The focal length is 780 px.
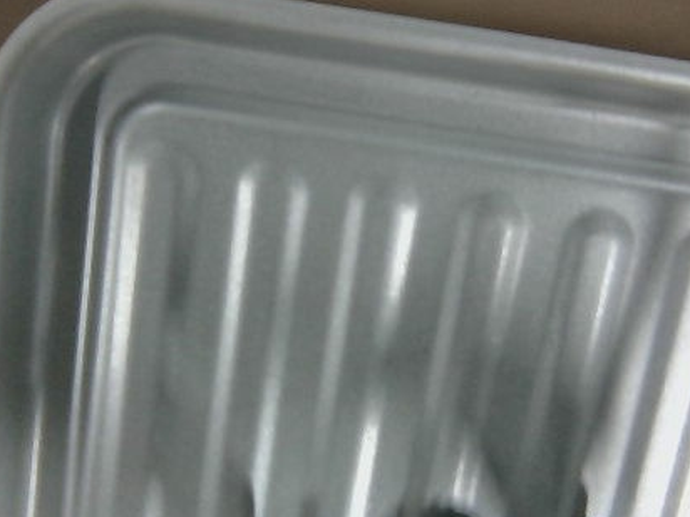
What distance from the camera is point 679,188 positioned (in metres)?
0.139

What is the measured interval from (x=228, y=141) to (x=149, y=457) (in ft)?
0.210

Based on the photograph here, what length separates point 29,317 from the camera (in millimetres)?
147

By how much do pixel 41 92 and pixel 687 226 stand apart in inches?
4.61

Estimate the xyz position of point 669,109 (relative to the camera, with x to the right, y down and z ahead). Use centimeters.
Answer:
(5.7, -2.6, 13.6)

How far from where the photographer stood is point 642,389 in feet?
0.478

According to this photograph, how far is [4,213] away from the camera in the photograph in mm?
139

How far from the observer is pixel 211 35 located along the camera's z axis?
5.41 inches

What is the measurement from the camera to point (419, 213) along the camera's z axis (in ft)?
0.468

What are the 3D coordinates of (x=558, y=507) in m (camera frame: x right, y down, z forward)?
(0.042, 0.049, 0.151)

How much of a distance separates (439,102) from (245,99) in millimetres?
35

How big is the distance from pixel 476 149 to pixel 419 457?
60mm

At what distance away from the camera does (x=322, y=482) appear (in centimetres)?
15.3

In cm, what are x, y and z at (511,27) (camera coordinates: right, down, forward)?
(2.9, -4.1, 13.8)

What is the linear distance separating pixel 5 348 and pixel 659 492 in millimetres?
128

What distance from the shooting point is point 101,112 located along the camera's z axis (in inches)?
5.58

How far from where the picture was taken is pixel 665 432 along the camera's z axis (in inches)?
5.78

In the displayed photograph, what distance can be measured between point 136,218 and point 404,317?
2.09 inches
